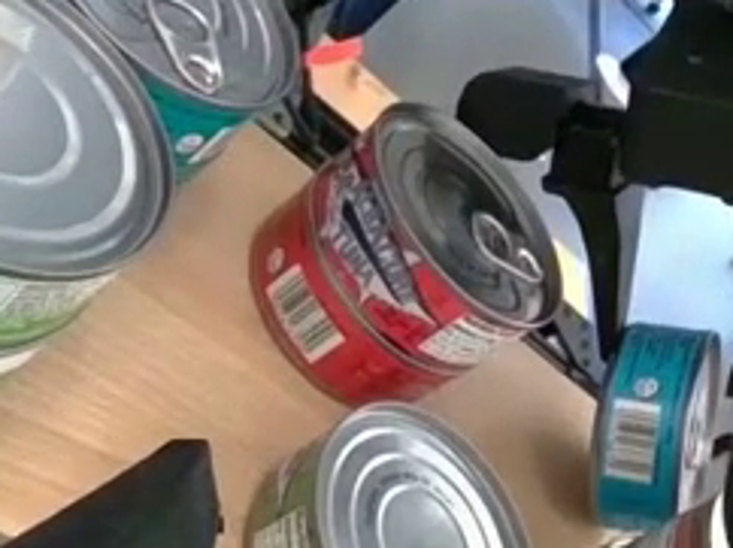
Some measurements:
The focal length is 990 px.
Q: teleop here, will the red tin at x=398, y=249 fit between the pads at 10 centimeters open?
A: Yes
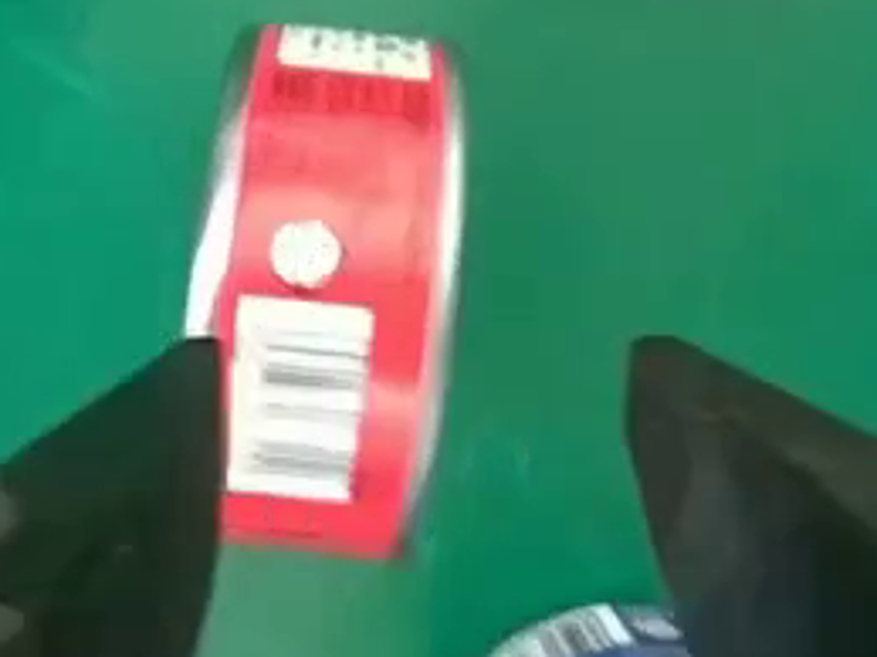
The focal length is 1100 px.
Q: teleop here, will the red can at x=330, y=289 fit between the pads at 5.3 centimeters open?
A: Yes
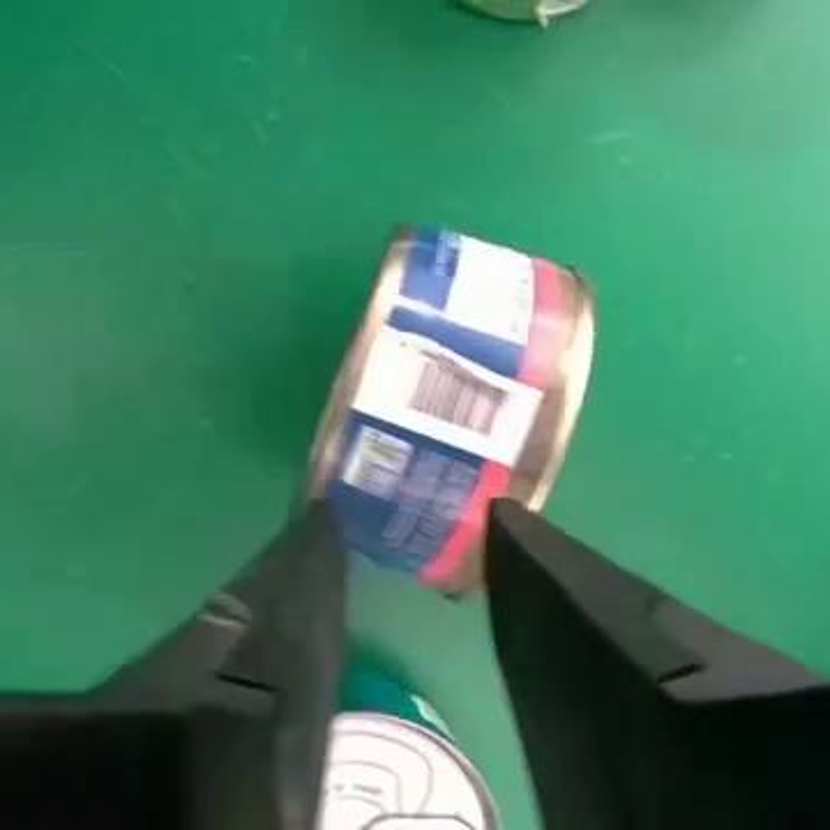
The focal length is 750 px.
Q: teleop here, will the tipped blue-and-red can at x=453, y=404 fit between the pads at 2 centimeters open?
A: No
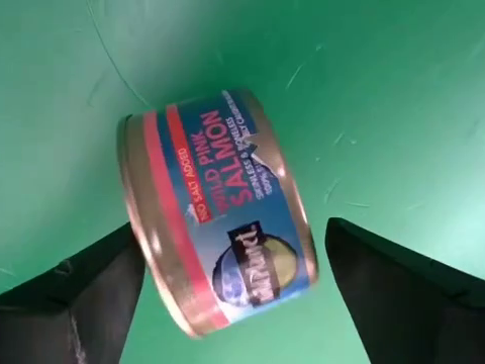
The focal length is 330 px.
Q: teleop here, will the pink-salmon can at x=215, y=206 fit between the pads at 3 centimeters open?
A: No
